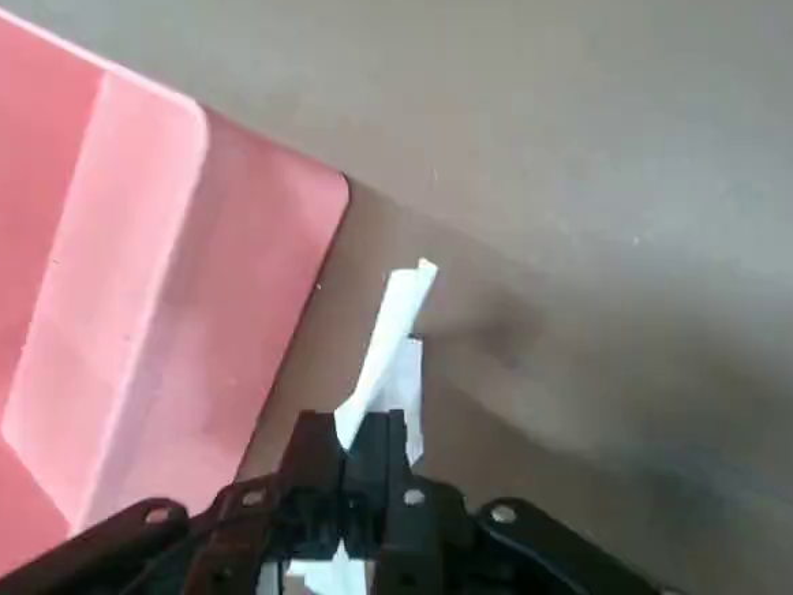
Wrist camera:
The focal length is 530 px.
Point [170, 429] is 7.7 cm above the floor.
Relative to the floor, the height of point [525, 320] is 0.0 cm.
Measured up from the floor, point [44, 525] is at 1.5 cm.
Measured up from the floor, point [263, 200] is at 7.4 cm.
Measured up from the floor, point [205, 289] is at 8.7 cm.
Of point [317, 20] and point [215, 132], point [215, 132] is higher.
